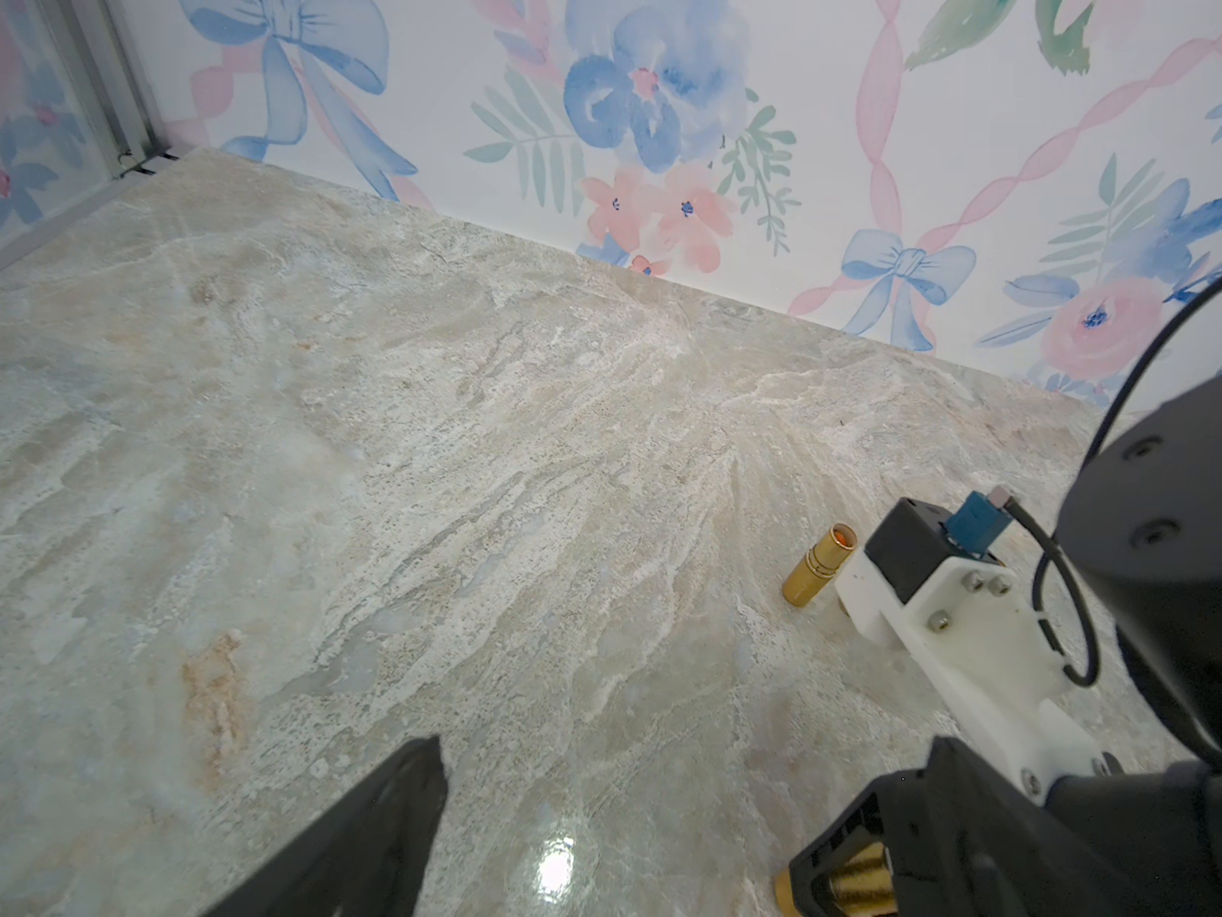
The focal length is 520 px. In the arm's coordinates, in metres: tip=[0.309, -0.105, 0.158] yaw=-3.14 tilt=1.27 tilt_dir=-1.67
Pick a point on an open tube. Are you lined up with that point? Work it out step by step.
Open tube: pixel (820, 563)
Spot straight below the gripper: (568, 886)
Offset right in the picture ≈ 0.110 m
Offset up in the picture ≈ 0.133 m
Picture right, in the arm's axes = (cos(yaw), sin(yaw)) = (cos(-3.14), sin(-3.14)) = (-1.000, -0.002)
Picture up, in the arm's axes = (-sin(yaw), cos(yaw)) = (0.002, -1.000)
Move = offset right × picture right + offset up × picture up = 0.110 × (-1.000, -0.002) + 0.133 × (0.002, -1.000) = (-0.110, -0.133) m
Target = tip + move = (0.309, -0.105) + (-0.110, -0.133) = (0.199, -0.238) m
Length of the move = √((-0.110)² + (-0.133)²) = 0.173 m
Lined up (within 0.02 m)? 0.173 ≥ 0.02, so no
